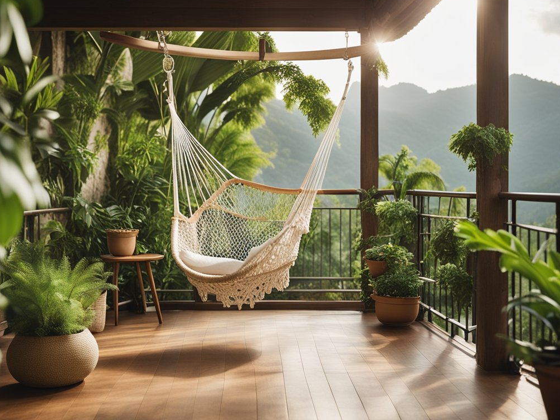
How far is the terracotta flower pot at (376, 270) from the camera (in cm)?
363.9
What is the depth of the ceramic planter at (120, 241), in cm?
368.8
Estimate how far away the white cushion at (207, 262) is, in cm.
325.4
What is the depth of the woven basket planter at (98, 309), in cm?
343.2
